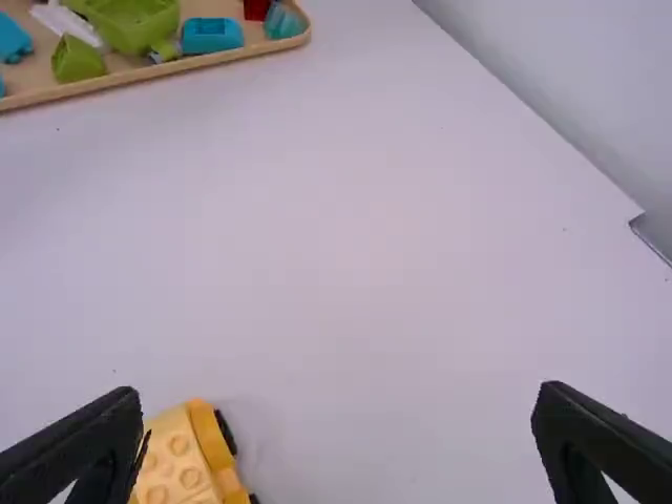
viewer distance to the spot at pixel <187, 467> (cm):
19.4
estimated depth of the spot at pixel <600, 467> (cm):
7.2
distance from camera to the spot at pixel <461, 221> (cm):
34.0
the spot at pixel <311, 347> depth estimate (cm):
27.2
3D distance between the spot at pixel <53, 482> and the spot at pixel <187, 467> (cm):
14.5
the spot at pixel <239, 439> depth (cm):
23.9
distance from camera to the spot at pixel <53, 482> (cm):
6.7
